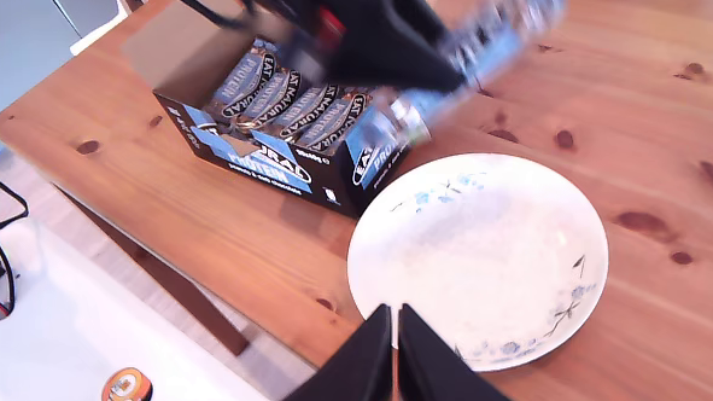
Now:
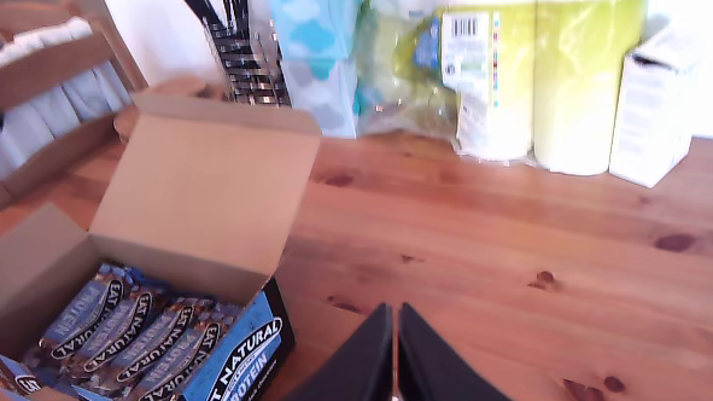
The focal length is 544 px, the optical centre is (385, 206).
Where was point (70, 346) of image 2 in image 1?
[236, 107]
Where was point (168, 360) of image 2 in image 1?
[322, 122]
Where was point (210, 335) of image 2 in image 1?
[357, 104]
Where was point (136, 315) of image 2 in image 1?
[290, 86]
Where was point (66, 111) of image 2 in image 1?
out of view
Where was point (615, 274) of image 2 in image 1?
out of view
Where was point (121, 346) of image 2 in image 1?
[279, 110]
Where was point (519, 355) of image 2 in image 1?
[655, 139]
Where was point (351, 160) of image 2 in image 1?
out of view
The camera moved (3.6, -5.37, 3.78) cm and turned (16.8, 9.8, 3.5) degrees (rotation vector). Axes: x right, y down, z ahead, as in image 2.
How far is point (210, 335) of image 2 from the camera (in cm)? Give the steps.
Same point in image 1: (357, 104)
Lens distortion: small
With the camera's turn undone = (357, 104) rotated by (-16.8, -9.8, -3.5) degrees = (261, 270)
Parallax in y = 270 - 335 = -65 px
Pixels from centre = 270 - 206 = 64 px
Depth = (focal length · move down - pixels from centre · move ahead) / parallax = (544 · (-5.37) - 64 · 3.78) / (-65) = (-2921.28 - 241.92) / (-65) = -3163.2 / (-65) = 48.7 cm
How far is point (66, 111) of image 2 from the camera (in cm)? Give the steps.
Same point in image 1: out of view, so can't triangulate
Estimated depth ≈ 92.1 cm
